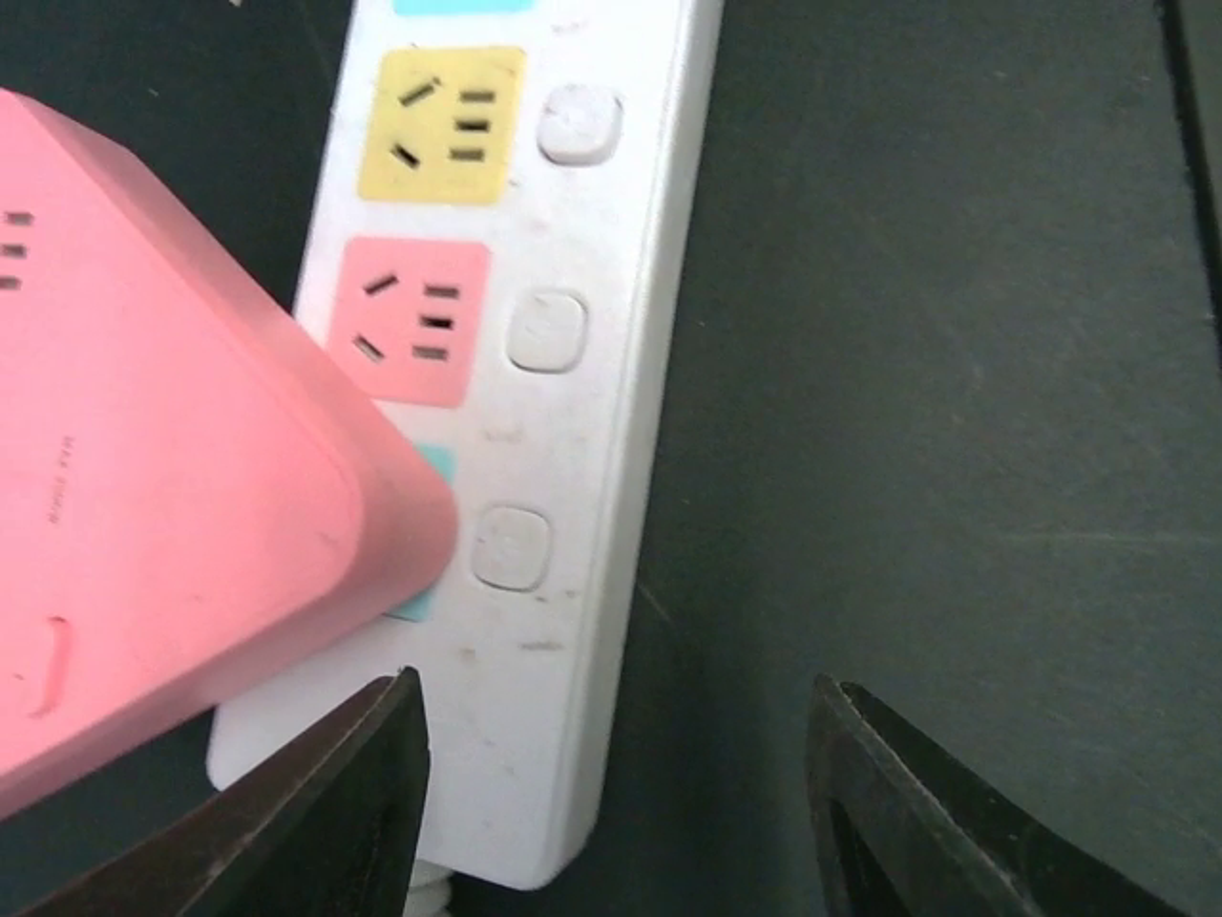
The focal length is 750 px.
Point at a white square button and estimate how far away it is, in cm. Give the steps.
Pixel: (583, 115)
Endpoints: (541, 125), (621, 125)
Apparent span = 621 - 541 = 80 px
Real span ≈ 1.6 cm
Depth = focal length × real span / apparent span = 750 × 1.6 / 80 = 15.0 cm
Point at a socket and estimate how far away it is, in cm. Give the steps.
Pixel: (409, 300)
Endpoints: (391, 399), (419, 241)
Apparent span = √((419 - 391)² + (399 - 241)²) = 160 px
Real span ≈ 3.3 cm
Depth = focal length × real span / apparent span = 750 × 3.3 / 160 = 15.5 cm
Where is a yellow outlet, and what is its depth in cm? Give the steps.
Pixel: (440, 142)
Endpoints: (430, 201), (452, 50)
Apparent span = √((452 - 430)² + (201 - 50)²) = 153 px
Real span ≈ 3.3 cm
Depth = focal length × real span / apparent span = 750 × 3.3 / 153 = 16.2 cm
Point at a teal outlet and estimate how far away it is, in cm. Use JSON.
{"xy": [440, 457], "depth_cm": 14.7}
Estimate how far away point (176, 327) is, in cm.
13.0
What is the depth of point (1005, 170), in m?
0.15
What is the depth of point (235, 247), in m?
0.20
